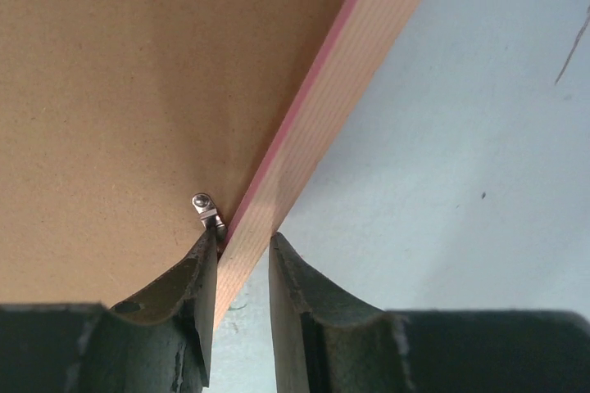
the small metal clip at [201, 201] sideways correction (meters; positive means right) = -0.017
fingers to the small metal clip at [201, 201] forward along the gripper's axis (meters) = 0.010
